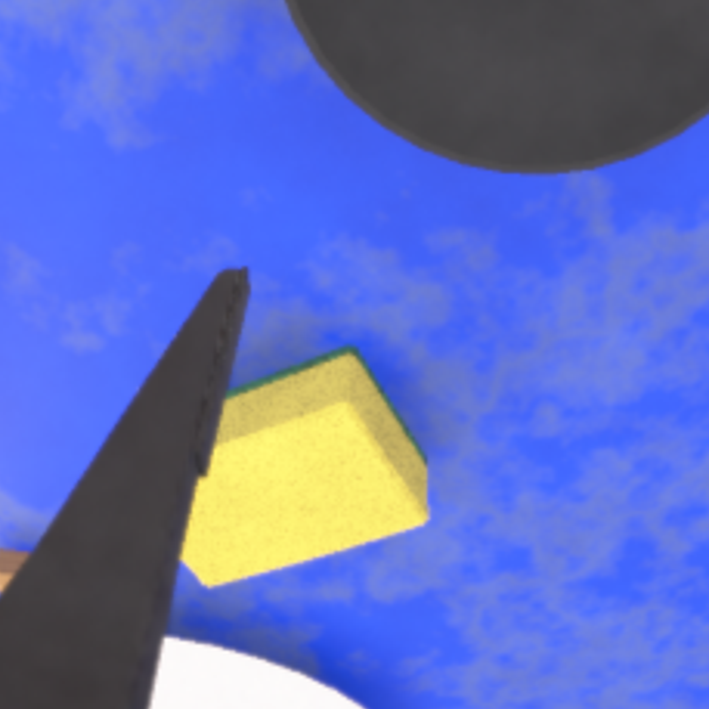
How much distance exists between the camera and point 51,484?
411mm

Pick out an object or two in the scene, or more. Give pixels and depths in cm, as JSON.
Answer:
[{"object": "sponge", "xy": [304, 472], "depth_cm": 34.0}]

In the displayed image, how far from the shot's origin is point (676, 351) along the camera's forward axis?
348 millimetres

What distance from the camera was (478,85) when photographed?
27.3cm

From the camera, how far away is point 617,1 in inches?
10.41

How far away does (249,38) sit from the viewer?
284mm

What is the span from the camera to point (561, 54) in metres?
0.272

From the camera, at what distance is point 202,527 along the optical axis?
36.2 centimetres
